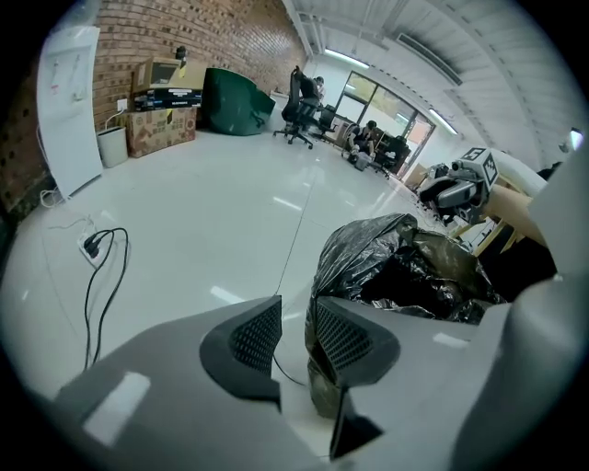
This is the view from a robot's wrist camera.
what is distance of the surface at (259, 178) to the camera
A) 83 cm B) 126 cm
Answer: A)
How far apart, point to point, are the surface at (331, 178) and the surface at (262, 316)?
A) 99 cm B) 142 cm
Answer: B)
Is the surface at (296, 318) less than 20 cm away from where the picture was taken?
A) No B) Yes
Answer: A)
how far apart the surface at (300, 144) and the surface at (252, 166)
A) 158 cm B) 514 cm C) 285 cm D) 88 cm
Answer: A)
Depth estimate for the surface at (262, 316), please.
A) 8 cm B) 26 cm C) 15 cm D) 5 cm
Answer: A)
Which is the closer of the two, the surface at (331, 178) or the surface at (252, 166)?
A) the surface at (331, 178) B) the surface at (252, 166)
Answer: B)
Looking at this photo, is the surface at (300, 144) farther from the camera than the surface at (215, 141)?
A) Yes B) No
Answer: A)
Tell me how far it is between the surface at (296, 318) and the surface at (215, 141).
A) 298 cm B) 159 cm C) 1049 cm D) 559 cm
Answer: B)
